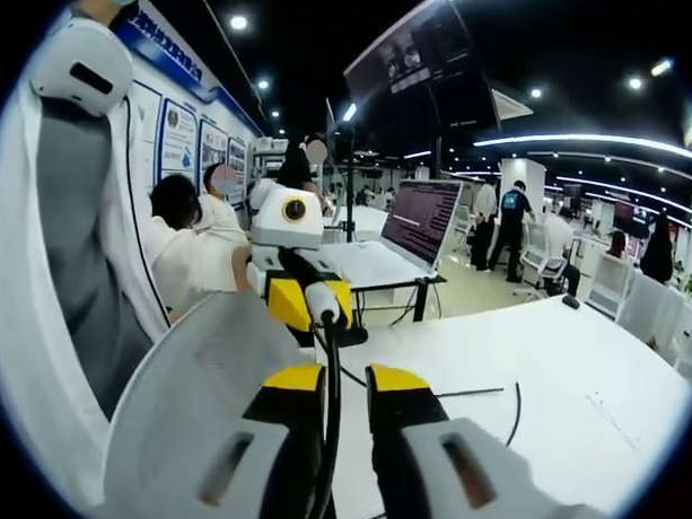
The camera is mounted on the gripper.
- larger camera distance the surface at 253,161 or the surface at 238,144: the surface at 253,161
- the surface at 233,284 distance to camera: 30 centimeters
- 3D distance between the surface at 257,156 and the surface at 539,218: 499 centimeters
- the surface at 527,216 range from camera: 259 centimeters
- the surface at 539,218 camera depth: 225 centimeters
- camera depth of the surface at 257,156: 433 centimeters
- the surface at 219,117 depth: 248 centimeters
